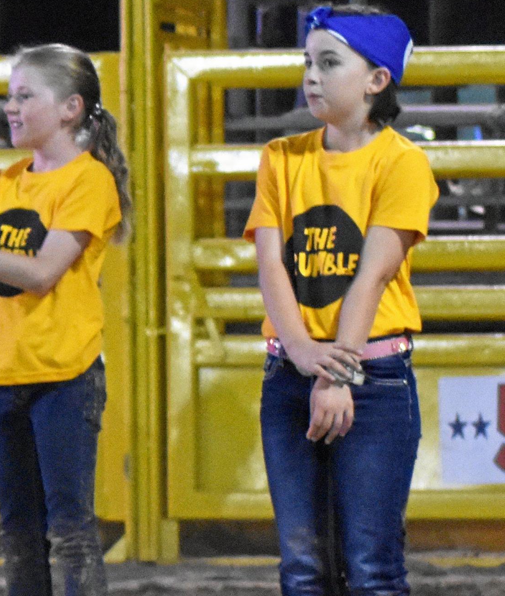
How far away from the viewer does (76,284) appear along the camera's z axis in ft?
25.9

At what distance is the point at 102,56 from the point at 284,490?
6.11 metres

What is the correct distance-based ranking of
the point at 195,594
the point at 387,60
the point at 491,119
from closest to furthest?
the point at 387,60 → the point at 195,594 → the point at 491,119

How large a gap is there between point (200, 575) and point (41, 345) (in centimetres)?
483

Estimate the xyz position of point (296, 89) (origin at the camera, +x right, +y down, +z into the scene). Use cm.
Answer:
(23, -110, 1978)

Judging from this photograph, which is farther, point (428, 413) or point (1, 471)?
point (428, 413)

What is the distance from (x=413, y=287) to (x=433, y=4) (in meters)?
11.5

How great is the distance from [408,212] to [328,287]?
0.80ft

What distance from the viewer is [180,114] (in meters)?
13.1

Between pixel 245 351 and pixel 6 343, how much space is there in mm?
5163

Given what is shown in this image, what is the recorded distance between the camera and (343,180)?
7.14 meters

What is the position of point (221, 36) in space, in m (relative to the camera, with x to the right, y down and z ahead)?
(-0.12, -1.00, 14.36)

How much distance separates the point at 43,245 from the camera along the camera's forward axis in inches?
306

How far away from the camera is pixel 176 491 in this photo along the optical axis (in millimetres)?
13066

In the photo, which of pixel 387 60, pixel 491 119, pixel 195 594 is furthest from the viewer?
pixel 491 119

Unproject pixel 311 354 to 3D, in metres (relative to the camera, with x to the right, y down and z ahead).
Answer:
(0.11, 0.10, 6.89)

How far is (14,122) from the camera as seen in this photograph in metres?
7.94

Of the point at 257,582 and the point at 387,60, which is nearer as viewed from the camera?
the point at 387,60

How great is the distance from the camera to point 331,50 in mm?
7165

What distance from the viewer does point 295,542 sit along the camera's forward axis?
23.6ft

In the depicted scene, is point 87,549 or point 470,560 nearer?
point 87,549

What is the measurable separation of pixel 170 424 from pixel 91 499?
5.03 metres

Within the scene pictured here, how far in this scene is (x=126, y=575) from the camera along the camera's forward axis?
12.6 m
